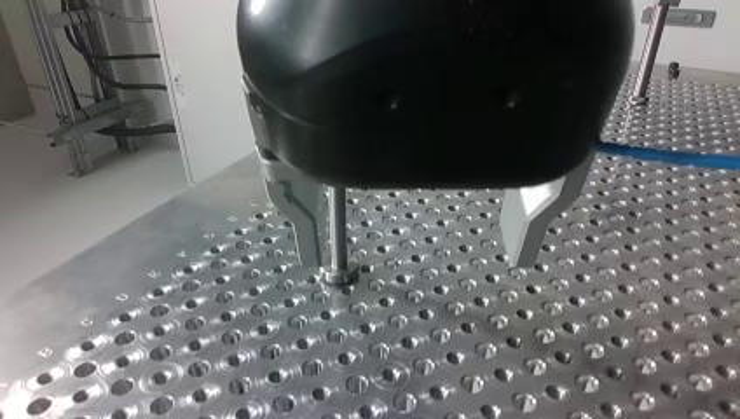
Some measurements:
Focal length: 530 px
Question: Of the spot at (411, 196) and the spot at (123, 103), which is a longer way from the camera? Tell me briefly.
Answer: the spot at (123, 103)

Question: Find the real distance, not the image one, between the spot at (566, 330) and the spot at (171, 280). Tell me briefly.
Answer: About 18.7 cm, straight-line.

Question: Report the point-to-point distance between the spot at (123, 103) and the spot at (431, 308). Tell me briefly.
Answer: Estimated: 196.0 cm.

